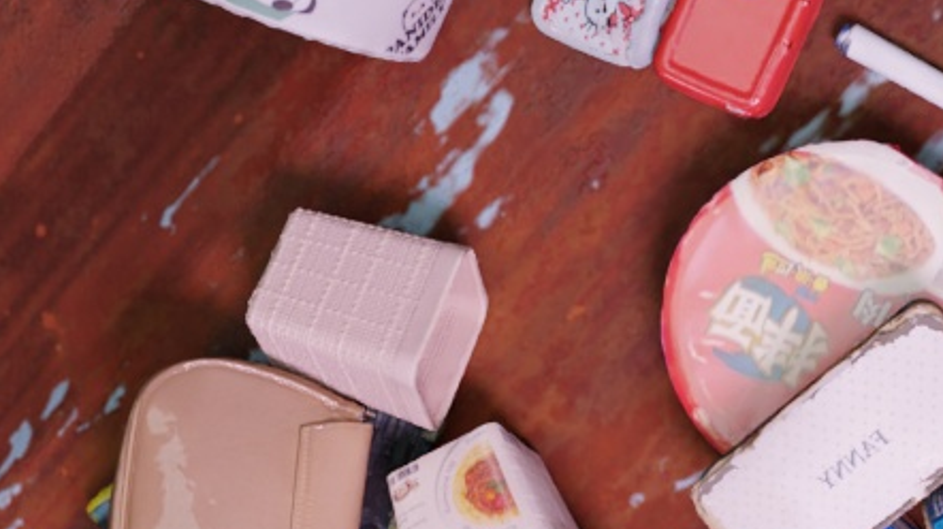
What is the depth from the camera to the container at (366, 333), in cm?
113.5
